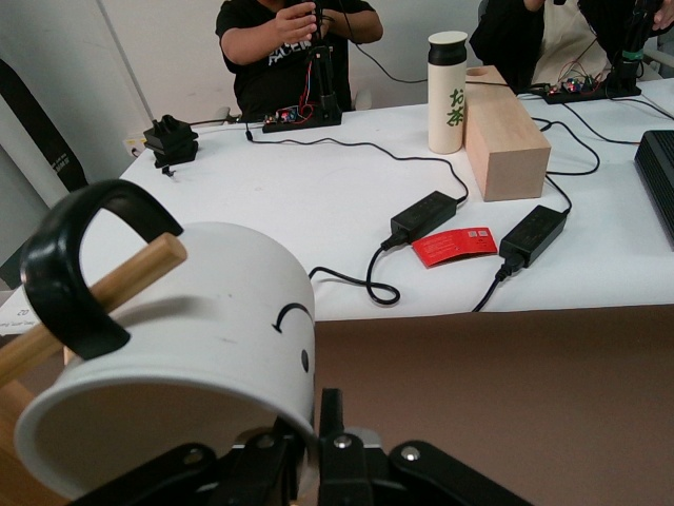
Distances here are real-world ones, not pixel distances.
The segment joining the spot at column 580, row 420 and the spot at column 248, row 355 has a length of 40.0cm.
A string stretched from the spot at column 262, row 332 to the cup at column 201, row 337 would measure 1.9cm.
The range from the camera to the spot at column 351, row 357 is 47.7cm.
The z-distance from the camera to the spot at column 435, row 260 is 58.0cm.
The distance between the lens and the cup at column 201, row 337 is 11.0cm.
The distance separating the spot at column 435, row 260 and the spot at column 75, row 160 is roughly 215.9cm.
From the spot at column 351, row 357 to the spot at column 250, row 19 it is 123.5cm.
